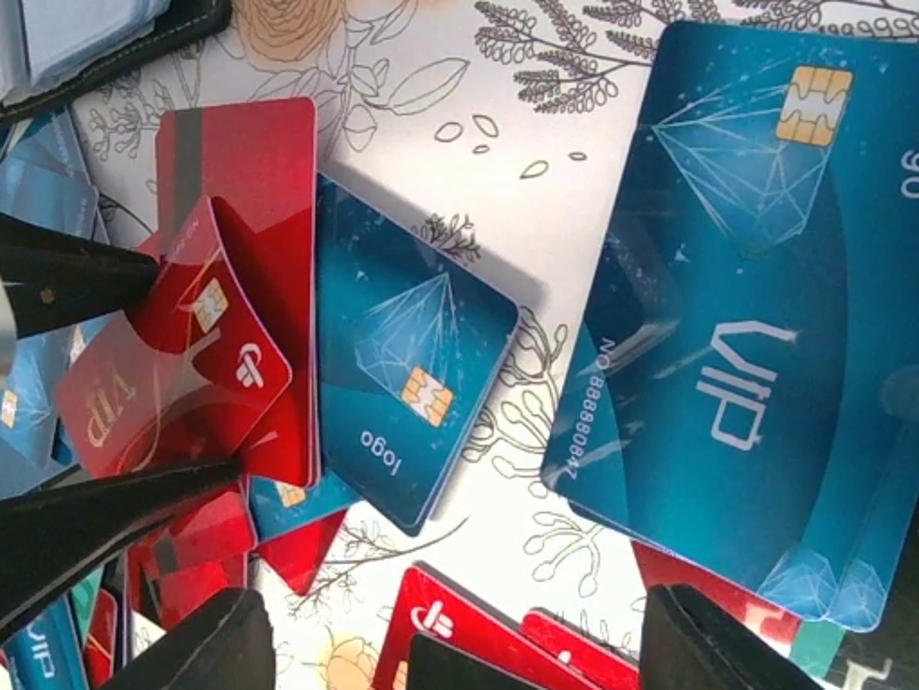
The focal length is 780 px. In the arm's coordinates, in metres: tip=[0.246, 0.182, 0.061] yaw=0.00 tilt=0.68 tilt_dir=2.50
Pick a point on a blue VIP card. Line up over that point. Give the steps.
Blue VIP card: at (800, 310)
Going straight down, the gripper lands at: (627, 528)
Error right in the picture ≈ 0.029 m
Error up in the picture ≈ 0.039 m
Picture right, in the arm's axes = (cos(yaw), sin(yaw)) = (cos(0.00), sin(0.00)) = (1.000, 0.000)
Picture up, in the arm's axes = (-sin(yaw), cos(yaw)) = (0.000, 1.000)
Move = error right × picture right + error up × picture up = 0.029 × (1.000, 0.000) + 0.039 × (0.000, 1.000) = (0.029, 0.039) m
New position = tip + move = (0.246, 0.182) + (0.029, 0.039) = (0.275, 0.221) m
Length of the move = √(0.029² + 0.039²) = 0.049 m
Lined up before moving (within 0.02 m)? 0.049 ≥ 0.02, so no
